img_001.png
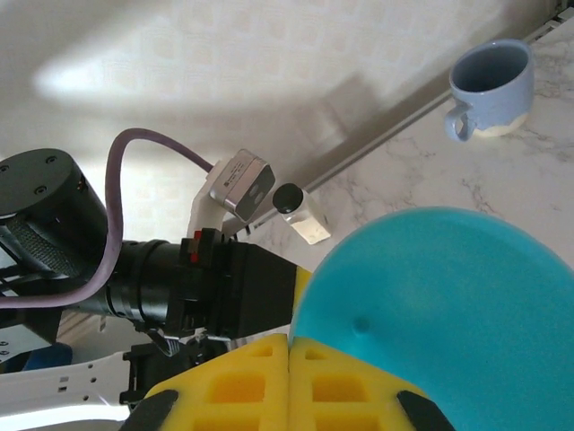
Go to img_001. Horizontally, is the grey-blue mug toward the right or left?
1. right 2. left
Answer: 1
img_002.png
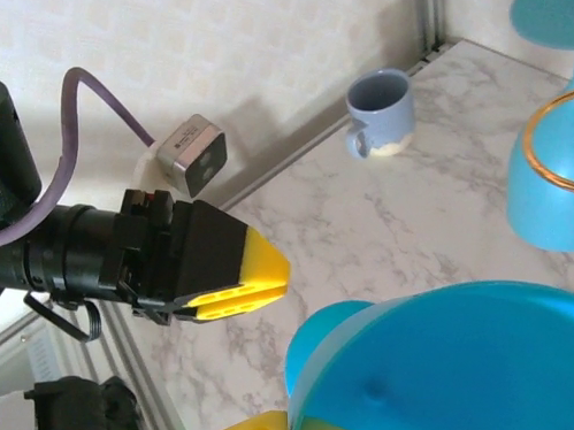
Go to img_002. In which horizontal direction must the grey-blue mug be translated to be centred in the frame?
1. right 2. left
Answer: 2
